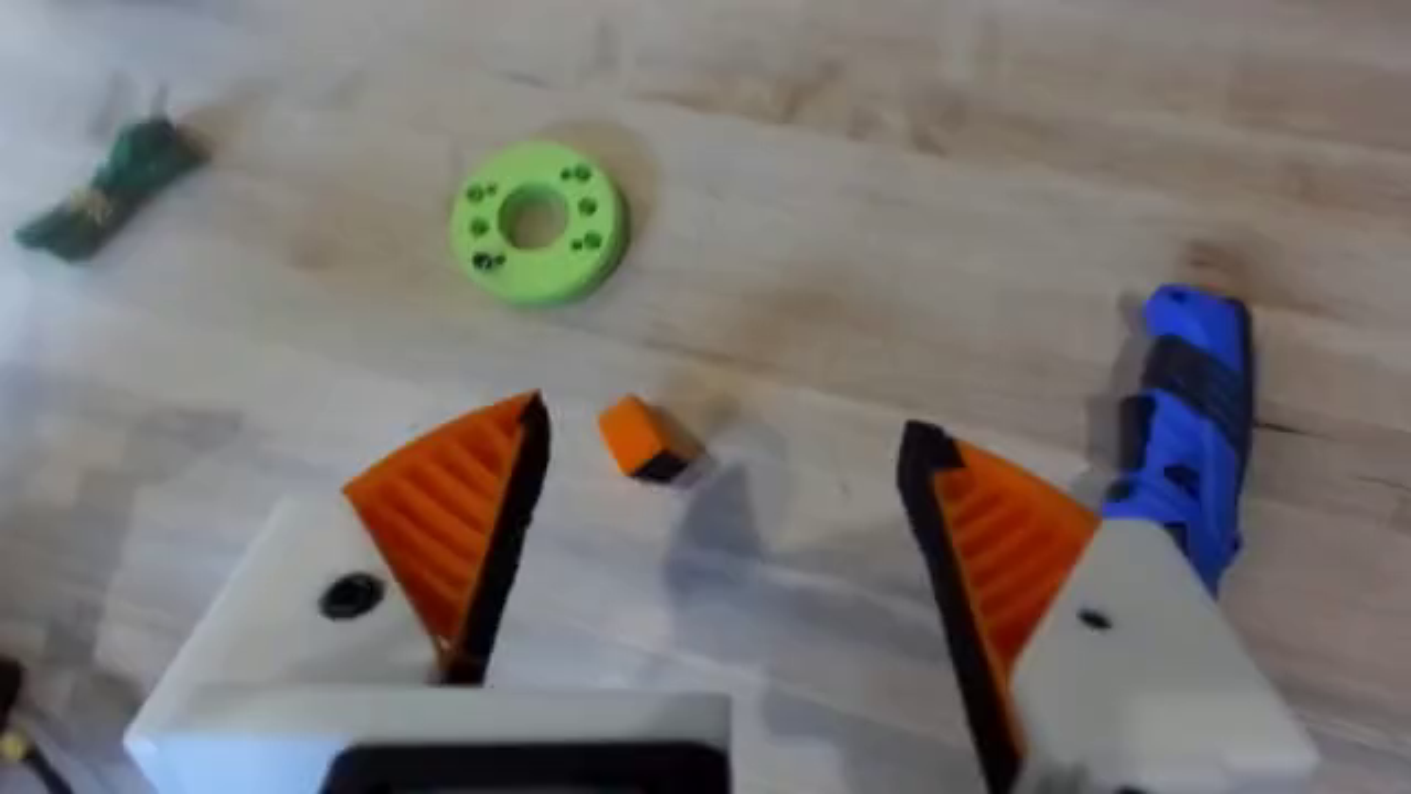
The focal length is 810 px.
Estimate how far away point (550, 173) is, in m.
0.415
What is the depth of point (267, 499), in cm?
41.8
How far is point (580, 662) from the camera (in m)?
0.388
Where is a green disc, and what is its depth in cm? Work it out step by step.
Location: (541, 175)
Opposite edges: (481, 284), (599, 165)
Apparent span = √((599 - 481)² + (284 - 165)²) = 168 px
Physical span ≈ 8.5 cm
Depth = focal length × physical span / apparent span = 810 × 8.5 / 168 = 41.0 cm
